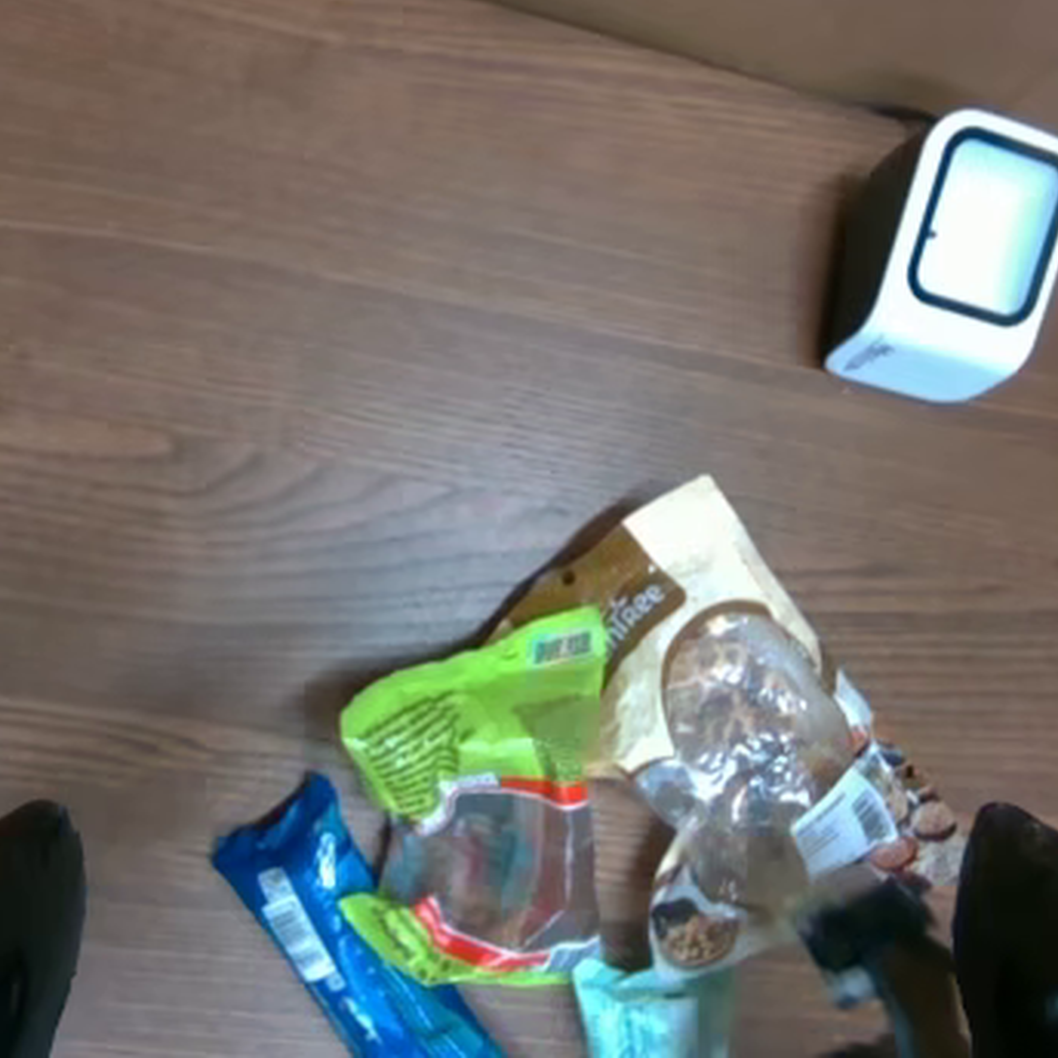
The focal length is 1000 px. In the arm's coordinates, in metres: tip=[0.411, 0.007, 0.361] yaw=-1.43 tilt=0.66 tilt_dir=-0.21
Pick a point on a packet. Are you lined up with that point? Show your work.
Packet: pixel (472, 730)
Where the gripper would land if lowered straight down: (290, 704)
Gap right in the image: about 0.069 m
Gap up in the image: about -0.008 m
Image right, in the arm's axes = (cos(yaw), sin(yaw)) = (cos(-1.43), sin(-1.43)) = (0.140, -0.990)
Image up, in the arm's axes = (-sin(yaw), cos(yaw)) = (0.990, 0.140)
Move = gap right * image right + gap up * image up = 0.069 * (0.140, -0.990) + (-0.008) * (0.990, 0.140) = (0.002, -0.069) m
Target = tip + move = (0.411, 0.007) + (0.002, -0.069) = (0.413, -0.062) m
Length of the move = sqrt(0.002^2 + (-0.069)^2) = 0.069 m
Lined up (within 0.02 m)? 0.069 >= 0.02, so no
